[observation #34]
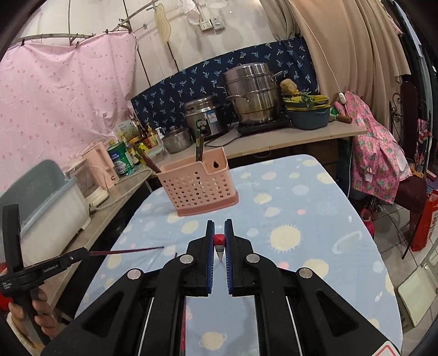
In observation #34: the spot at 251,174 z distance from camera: 57.0 centimeters.
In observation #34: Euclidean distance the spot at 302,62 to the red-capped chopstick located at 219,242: 121.3 centimeters.
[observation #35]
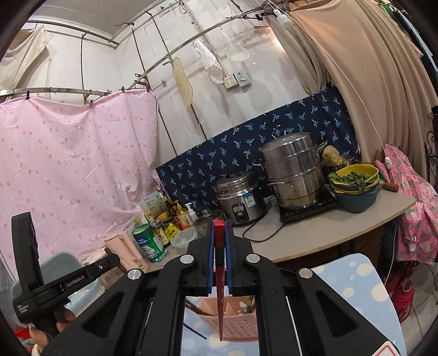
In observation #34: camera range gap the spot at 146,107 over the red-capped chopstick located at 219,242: 110.5 centimeters.
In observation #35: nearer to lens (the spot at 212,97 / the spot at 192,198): The spot at 212,97.
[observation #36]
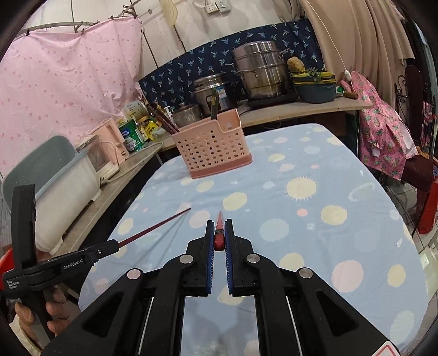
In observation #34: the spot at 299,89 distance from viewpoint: 89.9 centimeters.
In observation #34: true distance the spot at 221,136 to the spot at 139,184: 55.7 centimeters.
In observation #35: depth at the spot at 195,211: 133.9 centimeters.
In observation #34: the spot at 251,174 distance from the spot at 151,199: 40.6 centimeters.
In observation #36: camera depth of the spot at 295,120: 66.8 centimeters.
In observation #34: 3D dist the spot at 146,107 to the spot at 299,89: 116.6 centimeters.
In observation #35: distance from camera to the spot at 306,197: 67.3 centimeters.
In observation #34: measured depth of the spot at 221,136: 100.2 centimeters.
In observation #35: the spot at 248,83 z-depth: 101.0 centimeters.
